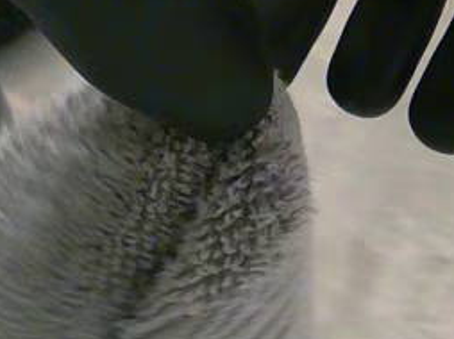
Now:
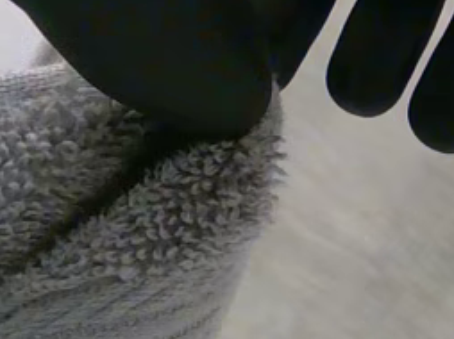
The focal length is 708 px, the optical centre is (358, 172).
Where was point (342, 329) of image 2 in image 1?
[360, 147]
